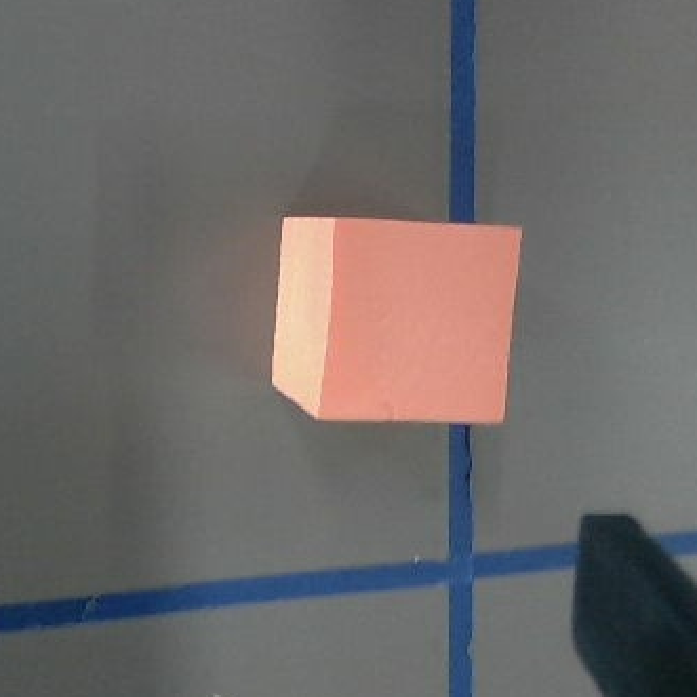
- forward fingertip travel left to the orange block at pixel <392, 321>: 14.4 cm
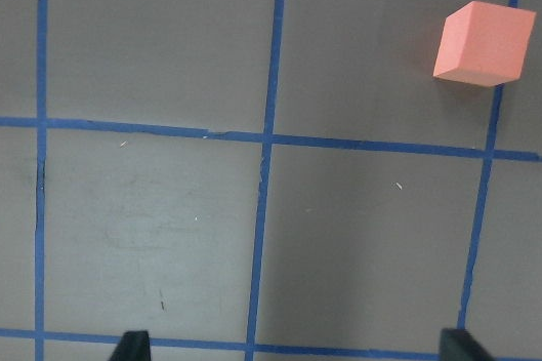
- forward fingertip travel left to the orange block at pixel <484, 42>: 32.2 cm
